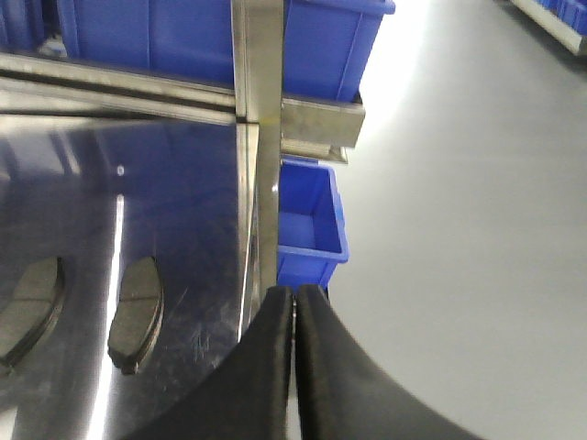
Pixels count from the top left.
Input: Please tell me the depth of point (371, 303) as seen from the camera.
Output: Somewhere near 162.6cm.
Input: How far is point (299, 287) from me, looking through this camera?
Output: I'd estimate 12.5cm.
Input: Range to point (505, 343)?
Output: Estimated at 155.2cm.
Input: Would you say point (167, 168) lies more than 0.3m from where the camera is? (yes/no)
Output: yes
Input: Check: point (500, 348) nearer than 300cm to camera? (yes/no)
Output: yes
